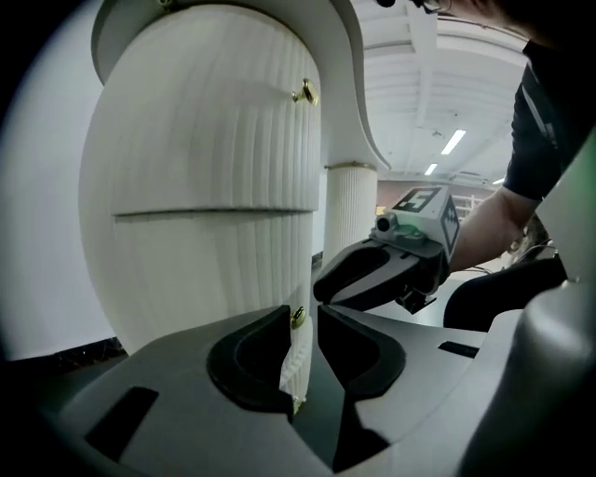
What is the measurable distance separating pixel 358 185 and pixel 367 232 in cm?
23.6

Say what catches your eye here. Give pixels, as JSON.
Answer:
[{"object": "fluted white cabinet", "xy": [205, 122]}]

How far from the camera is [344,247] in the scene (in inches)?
27.26

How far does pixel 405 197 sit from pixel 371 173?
1.872 ft

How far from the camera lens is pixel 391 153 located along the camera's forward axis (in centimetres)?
365.2

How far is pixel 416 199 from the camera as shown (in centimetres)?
14.5

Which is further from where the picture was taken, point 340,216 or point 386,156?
point 386,156

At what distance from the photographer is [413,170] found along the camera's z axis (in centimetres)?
434.4

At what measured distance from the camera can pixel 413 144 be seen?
9.084ft

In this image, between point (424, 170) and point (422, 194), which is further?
point (424, 170)

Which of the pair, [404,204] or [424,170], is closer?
[404,204]

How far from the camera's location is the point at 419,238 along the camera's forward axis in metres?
0.126

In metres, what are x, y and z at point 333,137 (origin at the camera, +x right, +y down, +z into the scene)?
(0.110, -0.338, 0.402)

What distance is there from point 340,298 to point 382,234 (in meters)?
0.107

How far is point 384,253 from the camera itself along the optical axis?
0.507ft

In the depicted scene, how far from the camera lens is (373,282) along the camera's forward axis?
0.114 metres

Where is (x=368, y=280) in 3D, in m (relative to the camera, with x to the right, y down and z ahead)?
(0.062, 0.038, 0.118)

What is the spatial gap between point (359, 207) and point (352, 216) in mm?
59
